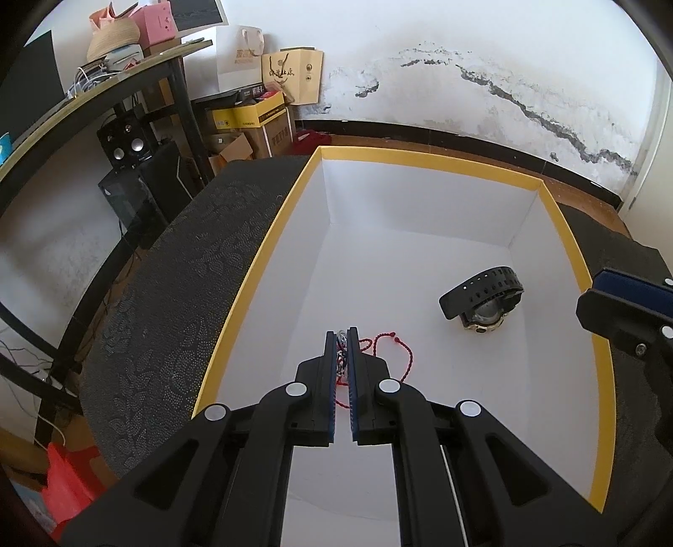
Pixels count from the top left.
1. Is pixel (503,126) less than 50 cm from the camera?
Nope.
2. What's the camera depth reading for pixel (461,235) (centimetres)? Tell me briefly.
From the lens, pixel (461,235) is about 28.1 cm away.
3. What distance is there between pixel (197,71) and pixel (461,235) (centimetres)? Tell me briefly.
In the real scene, pixel (197,71) and pixel (461,235) are separated by 119.8 cm, point to point.
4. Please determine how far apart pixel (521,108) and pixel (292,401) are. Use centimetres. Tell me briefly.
The distance separating pixel (521,108) and pixel (292,401) is roughly 166.2 cm.
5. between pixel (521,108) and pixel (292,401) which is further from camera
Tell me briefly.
Between pixel (521,108) and pixel (292,401), the greater distance from the camera belongs to pixel (521,108).
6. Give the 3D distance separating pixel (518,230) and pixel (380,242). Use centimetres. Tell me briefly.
A straight line from pixel (518,230) to pixel (380,242) would be 17.0 cm long.
